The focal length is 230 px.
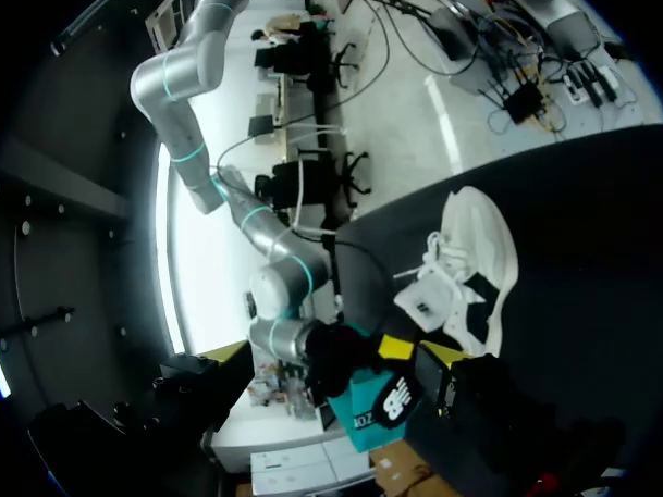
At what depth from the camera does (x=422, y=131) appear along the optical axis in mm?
1352

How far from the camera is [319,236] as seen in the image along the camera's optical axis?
3146 mm

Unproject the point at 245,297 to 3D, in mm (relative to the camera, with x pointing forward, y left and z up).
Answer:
(2778, 1113, -622)

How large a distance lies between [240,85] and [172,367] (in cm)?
439.7

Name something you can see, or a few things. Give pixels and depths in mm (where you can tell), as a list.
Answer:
- shoe (473, 263): 245 mm
- shoebox (367, 406)

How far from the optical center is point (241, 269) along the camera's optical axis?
2977 mm

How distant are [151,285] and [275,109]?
314.7cm

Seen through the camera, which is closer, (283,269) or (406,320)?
(283,269)

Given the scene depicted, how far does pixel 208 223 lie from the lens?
9.437ft

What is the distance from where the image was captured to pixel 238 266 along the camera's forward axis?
2969mm

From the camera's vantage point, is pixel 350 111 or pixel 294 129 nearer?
pixel 350 111

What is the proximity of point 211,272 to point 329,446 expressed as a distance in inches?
119.28

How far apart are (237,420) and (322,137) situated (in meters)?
4.911

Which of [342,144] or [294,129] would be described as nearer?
[342,144]

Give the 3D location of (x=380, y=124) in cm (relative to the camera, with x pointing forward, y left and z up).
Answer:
(186.8, -44.1, 115.0)

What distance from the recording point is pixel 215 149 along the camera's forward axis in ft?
9.549

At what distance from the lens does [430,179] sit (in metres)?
1.384

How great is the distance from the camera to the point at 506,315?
0.243 metres
